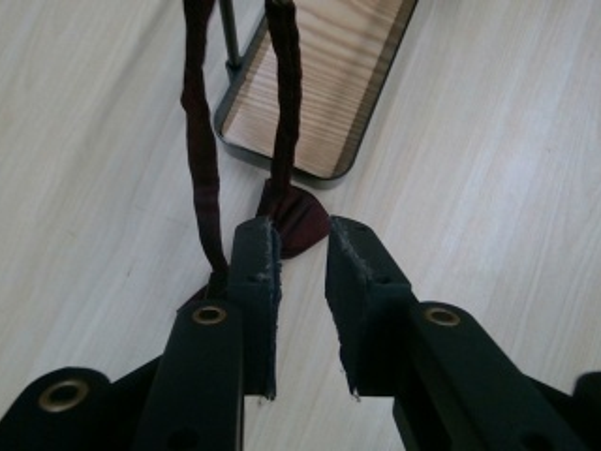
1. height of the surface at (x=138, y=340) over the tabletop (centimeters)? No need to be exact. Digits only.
0
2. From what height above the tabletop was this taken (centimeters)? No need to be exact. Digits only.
29
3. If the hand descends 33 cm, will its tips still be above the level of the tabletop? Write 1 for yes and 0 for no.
0
